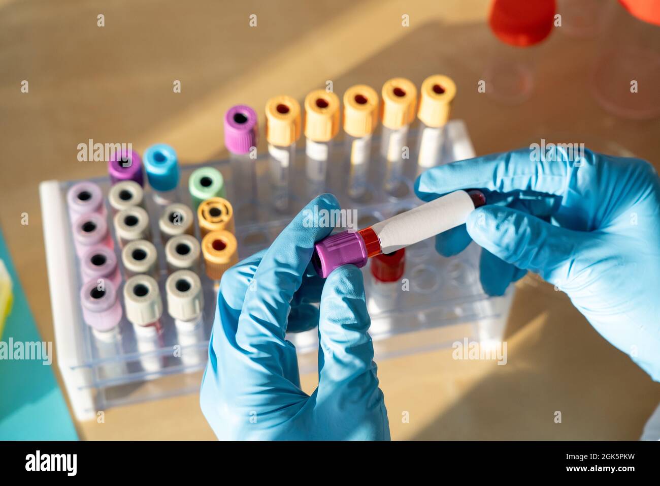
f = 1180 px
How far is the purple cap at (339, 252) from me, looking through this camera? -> 43.0 cm.
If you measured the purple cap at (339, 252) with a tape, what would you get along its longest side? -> 2.0 cm.
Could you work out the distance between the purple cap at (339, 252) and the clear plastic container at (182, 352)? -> 8.6 cm.
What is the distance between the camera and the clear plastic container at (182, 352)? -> 47.4 cm.
